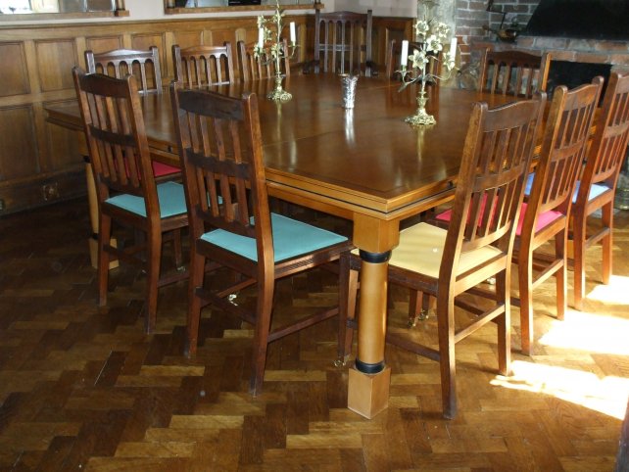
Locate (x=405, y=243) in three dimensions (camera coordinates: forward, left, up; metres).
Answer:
(2.24, -0.31, -0.03)

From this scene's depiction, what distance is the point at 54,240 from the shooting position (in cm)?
354

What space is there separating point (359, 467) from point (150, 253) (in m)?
1.19

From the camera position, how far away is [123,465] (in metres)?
1.90

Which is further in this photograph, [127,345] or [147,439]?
[127,345]

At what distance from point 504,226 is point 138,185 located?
137cm

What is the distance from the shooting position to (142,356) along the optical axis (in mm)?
2457

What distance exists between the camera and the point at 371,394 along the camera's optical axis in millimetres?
2092

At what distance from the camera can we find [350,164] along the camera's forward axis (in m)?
2.12

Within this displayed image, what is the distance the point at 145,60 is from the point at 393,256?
183cm

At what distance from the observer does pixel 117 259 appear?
9.36ft

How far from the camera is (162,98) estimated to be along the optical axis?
318 centimetres

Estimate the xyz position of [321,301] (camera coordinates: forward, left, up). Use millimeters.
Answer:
(2922, -33, -292)

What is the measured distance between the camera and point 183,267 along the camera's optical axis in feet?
10.4

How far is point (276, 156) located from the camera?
2.21 m

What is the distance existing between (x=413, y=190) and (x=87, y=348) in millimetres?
1434

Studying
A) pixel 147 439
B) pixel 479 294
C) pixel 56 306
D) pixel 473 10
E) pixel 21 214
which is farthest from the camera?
pixel 473 10

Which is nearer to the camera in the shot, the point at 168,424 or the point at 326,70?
the point at 168,424

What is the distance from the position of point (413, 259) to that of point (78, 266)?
1.85 m

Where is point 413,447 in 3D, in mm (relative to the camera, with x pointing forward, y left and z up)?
(1993, -304, -646)

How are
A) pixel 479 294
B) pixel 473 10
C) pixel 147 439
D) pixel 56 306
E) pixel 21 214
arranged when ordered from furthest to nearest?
pixel 473 10 → pixel 21 214 → pixel 56 306 → pixel 479 294 → pixel 147 439

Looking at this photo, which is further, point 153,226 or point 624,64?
point 624,64

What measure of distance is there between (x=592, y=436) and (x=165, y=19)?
3642 millimetres
